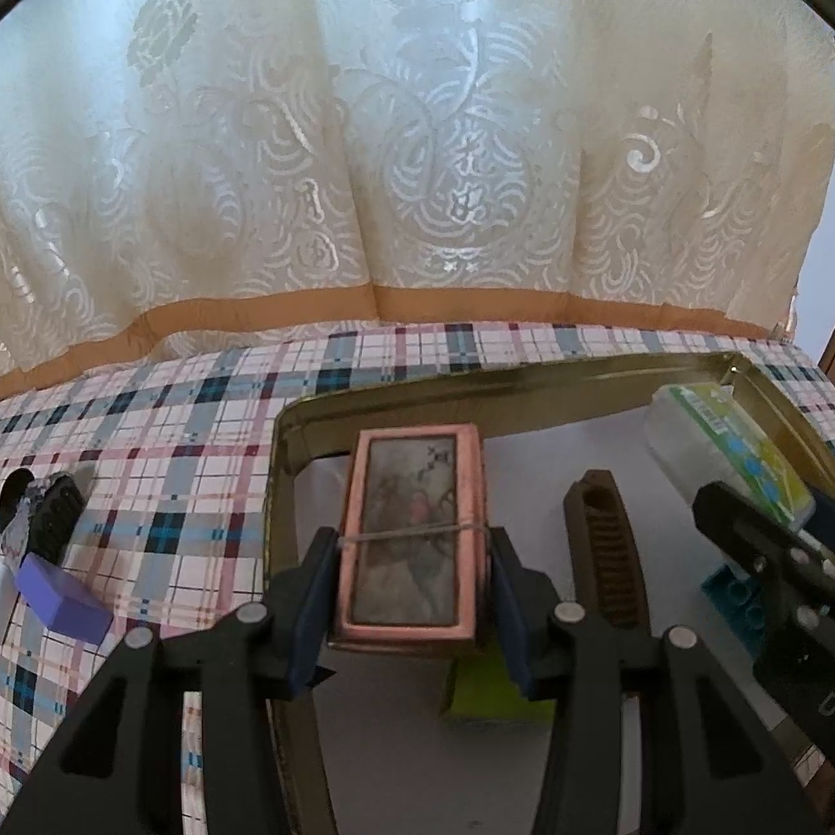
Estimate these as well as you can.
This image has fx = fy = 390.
Going straight from the pink box located at x=413, y=552 to the plaid cloth located at x=166, y=543 covers 14 cm.
The width of the pink box is 4 cm.
Of the gold tray and the pink box, the one nearer the lens is the pink box.
